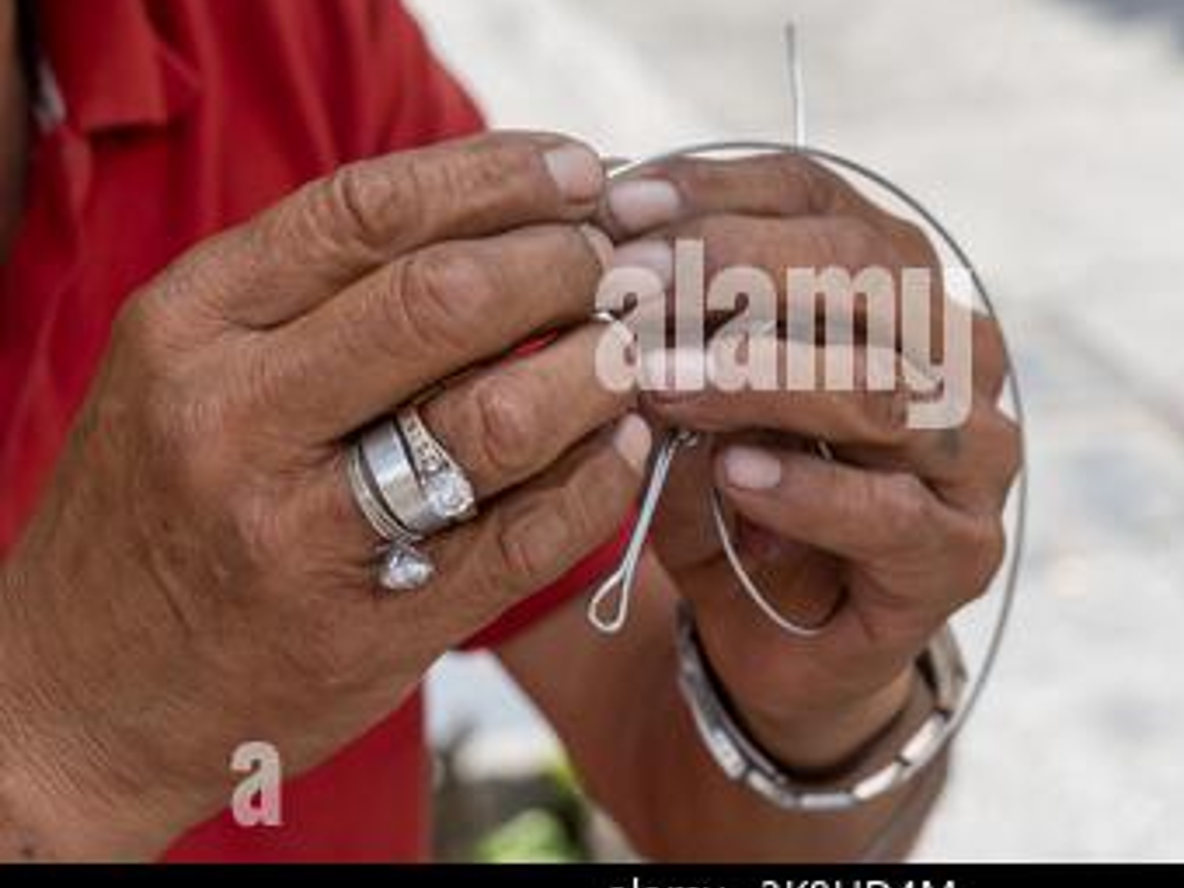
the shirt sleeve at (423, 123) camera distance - 33in
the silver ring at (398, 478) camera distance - 25in
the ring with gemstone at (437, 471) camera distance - 25in
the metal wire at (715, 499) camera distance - 28in
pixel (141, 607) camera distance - 26in
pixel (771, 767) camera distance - 30in
